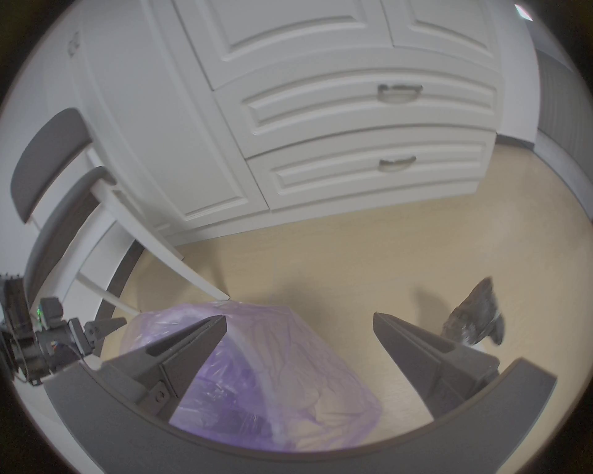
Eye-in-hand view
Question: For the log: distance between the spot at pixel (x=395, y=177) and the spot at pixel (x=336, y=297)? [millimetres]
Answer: 375 mm.

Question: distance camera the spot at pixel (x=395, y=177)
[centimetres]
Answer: 40.6 cm.

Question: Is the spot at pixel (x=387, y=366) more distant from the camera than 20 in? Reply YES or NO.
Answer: NO.

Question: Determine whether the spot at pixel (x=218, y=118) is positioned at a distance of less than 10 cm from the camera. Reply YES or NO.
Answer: NO.

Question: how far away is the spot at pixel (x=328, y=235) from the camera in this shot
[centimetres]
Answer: 48.9 cm.

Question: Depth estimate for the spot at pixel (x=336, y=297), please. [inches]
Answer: 14.2 in.

